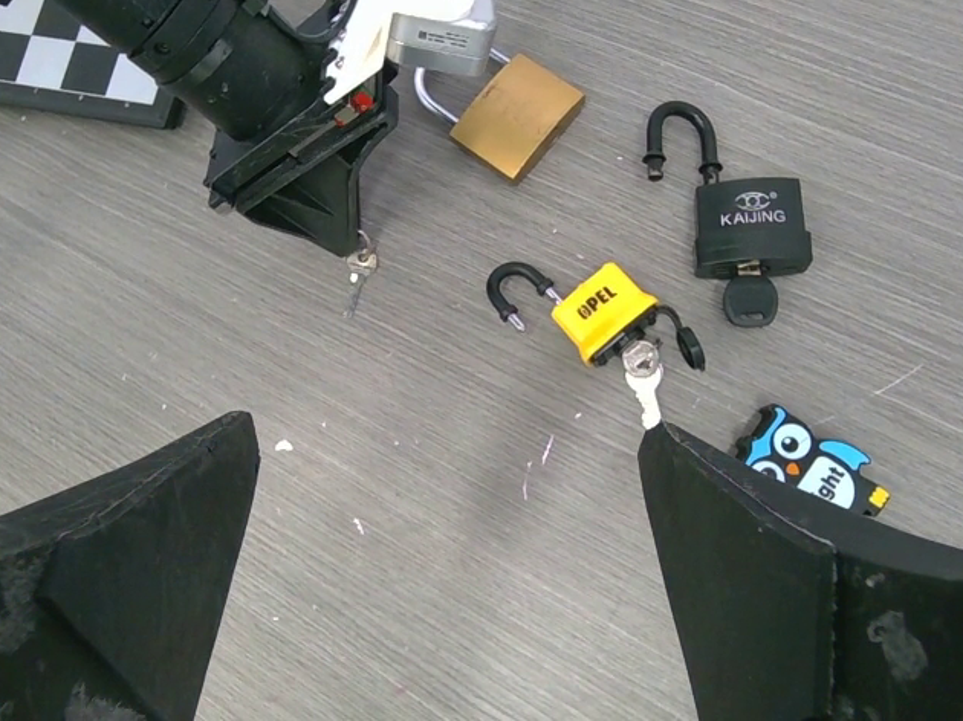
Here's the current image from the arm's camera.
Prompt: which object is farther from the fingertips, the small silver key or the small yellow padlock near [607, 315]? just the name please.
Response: small silver key

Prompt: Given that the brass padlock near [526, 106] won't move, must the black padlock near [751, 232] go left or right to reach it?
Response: left

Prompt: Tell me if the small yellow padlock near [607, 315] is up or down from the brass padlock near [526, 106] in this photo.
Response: down

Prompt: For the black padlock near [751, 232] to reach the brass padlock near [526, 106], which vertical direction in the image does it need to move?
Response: up

